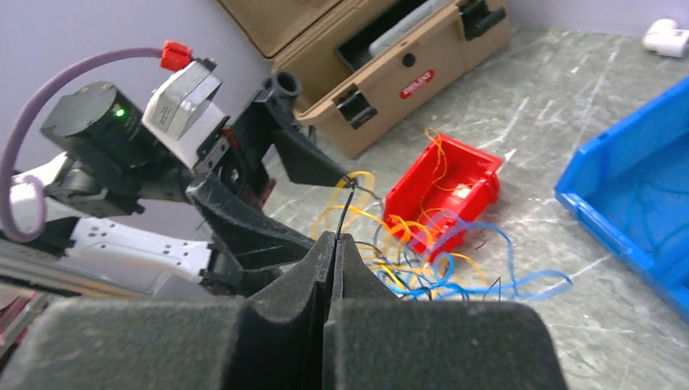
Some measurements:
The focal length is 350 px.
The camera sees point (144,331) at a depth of 3 cm.
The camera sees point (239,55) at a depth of 78 cm.
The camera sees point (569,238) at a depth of 49 cm.
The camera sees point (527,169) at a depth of 57 cm.
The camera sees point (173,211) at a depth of 85 cm.
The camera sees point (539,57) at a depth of 66 cm.
